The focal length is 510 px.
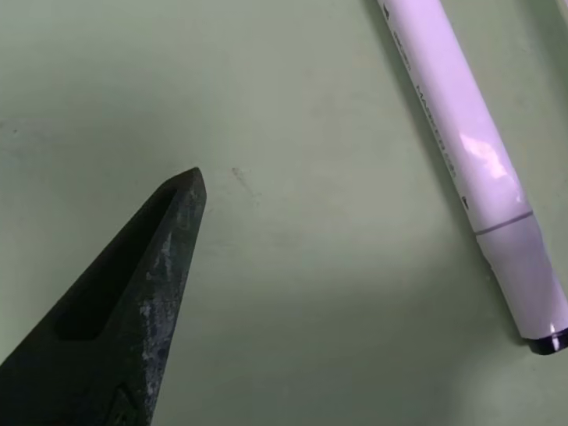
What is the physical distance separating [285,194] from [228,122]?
2.8cm

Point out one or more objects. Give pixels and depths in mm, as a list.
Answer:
- white marker pen (452, 128): 136 mm
- green tray (87, 75): 159 mm

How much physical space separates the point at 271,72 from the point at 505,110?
0.074 metres

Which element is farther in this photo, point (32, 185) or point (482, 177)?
point (32, 185)

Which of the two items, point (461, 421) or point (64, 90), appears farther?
point (64, 90)

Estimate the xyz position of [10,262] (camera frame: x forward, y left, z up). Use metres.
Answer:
(0.152, 0.076, -0.014)

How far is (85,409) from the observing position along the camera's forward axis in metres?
0.070

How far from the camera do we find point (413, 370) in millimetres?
141

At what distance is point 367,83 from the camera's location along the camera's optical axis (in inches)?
6.05

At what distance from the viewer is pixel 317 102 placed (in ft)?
0.505

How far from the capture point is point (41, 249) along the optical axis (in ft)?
0.499

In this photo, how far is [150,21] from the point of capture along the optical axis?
0.526 feet

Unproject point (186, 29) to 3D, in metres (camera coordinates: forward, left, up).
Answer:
(0.160, 0.029, 0.057)

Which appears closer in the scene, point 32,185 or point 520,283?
point 520,283

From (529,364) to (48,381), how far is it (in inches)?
4.90

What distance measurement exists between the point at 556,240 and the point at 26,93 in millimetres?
165

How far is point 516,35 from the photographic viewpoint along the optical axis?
153 mm

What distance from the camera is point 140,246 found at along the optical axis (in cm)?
9.8
